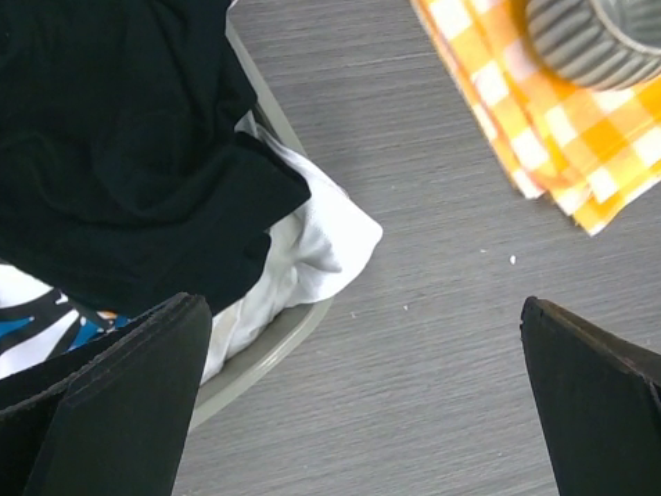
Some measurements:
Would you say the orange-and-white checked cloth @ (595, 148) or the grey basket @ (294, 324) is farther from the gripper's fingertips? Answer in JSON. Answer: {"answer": "orange-and-white checked cloth"}
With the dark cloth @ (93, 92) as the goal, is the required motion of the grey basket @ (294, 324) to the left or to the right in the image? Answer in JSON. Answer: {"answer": "left"}
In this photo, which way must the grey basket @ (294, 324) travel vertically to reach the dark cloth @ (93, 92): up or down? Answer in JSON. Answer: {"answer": "up"}
